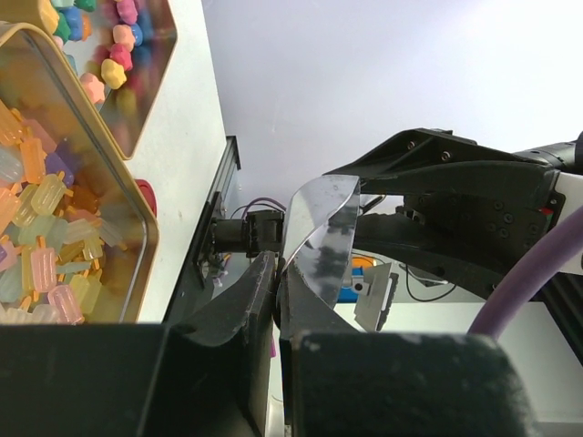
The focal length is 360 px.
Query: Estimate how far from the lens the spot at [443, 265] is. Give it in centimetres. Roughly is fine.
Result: 22
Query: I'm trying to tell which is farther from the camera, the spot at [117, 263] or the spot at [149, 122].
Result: spot at [149, 122]
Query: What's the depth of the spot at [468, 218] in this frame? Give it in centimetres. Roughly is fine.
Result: 23
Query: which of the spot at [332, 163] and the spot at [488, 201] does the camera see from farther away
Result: spot at [332, 163]
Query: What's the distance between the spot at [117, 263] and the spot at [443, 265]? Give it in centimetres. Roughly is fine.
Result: 25
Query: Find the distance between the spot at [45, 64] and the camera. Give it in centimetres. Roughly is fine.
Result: 19
